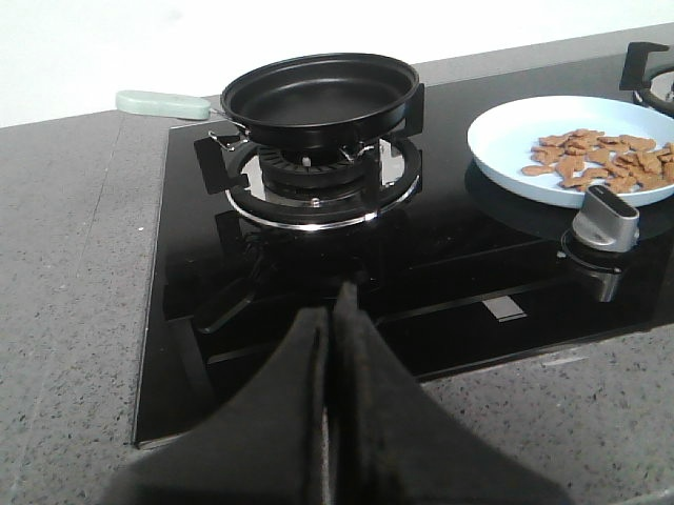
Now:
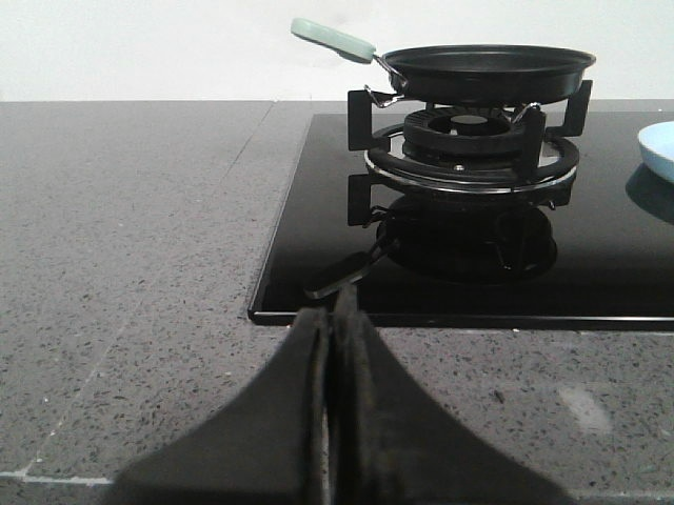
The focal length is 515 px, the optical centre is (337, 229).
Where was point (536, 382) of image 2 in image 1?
hidden
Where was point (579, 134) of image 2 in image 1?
[420, 131]
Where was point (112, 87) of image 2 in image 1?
out of view
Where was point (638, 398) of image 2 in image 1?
hidden
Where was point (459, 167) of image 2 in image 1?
[315, 201]
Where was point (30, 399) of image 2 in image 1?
out of view
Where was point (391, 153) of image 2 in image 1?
[250, 188]
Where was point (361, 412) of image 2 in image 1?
on the gripper
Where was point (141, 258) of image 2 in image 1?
[15, 385]
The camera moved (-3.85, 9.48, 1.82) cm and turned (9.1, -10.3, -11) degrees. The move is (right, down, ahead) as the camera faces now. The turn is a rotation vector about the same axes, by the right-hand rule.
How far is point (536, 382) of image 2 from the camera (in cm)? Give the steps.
Same point in image 1: hidden, so can't triangulate
Depth ≈ 21.3 cm
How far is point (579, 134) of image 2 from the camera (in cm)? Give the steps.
Same point in image 1: (420, 131)
Lens distortion: small
With the camera's turn undone = (420, 131) rotated by (-9.1, 10.3, 11) degrees = (527, 238)
Parallax in y = 238 − 134 = 104 px
Pixels from centre = 238 − 229 = 9 px
Depth = (focal length × move down − pixels from centre × move ahead) ÷ parallax = (515 × 9.48 − 9 × 1.82) ÷ 104 = (4882.2 − 16.38) ÷ 104 = 4865.82 ÷ 104 = 46.8 cm
